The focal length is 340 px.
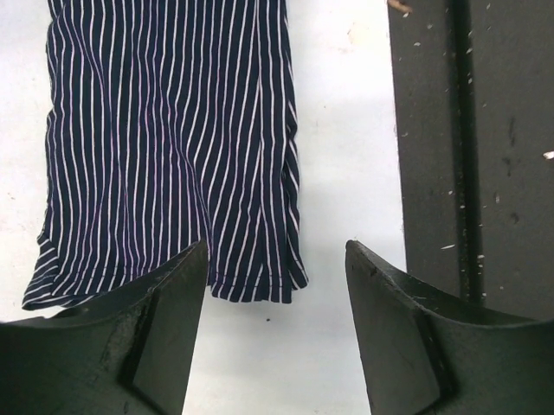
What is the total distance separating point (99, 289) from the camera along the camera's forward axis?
0.717 feet

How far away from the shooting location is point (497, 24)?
157 mm

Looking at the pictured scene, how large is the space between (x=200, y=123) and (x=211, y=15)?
0.060 m

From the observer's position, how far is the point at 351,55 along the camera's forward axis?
0.588 feet

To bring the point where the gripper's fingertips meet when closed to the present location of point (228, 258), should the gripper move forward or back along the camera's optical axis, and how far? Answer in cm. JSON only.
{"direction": "forward", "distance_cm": 4.4}

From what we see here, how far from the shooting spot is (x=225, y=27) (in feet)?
0.615

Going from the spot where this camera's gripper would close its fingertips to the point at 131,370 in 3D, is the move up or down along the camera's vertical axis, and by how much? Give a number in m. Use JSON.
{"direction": "down", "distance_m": 0.018}

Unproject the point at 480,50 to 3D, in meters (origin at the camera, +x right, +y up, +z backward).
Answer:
(0.096, 0.077, -0.160)

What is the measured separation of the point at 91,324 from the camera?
6.2 cm

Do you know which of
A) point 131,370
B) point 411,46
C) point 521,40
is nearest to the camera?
point 131,370

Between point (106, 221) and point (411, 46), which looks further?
point (106, 221)

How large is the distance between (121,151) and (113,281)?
0.085 m

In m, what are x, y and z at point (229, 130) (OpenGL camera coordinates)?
(-0.029, 0.045, -0.193)

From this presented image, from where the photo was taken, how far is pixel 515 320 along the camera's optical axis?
0.069 m

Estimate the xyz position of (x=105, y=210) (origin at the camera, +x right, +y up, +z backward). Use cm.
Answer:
(-11.5, 0.0, -22.1)

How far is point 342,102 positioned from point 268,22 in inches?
2.31

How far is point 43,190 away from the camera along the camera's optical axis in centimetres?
25.1

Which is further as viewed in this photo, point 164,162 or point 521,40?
point 164,162

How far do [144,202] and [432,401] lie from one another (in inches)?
7.43

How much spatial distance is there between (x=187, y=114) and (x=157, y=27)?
0.180 ft

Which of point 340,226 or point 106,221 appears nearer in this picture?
point 340,226

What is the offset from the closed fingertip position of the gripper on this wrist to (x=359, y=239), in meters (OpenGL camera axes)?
(0.046, 0.002, -0.039)

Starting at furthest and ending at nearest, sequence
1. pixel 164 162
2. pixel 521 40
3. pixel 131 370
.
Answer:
1. pixel 164 162
2. pixel 521 40
3. pixel 131 370

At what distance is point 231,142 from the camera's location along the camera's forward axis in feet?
0.632

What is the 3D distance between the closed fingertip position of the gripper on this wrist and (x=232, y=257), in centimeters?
5.1

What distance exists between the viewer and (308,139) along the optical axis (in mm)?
191

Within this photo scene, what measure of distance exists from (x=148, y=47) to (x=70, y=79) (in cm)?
5.9
